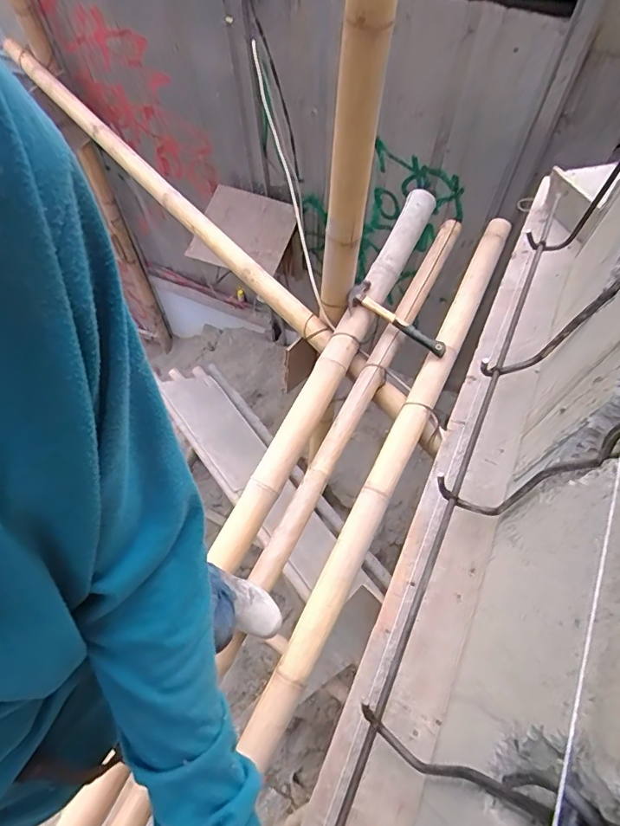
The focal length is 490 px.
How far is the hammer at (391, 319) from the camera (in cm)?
145.7
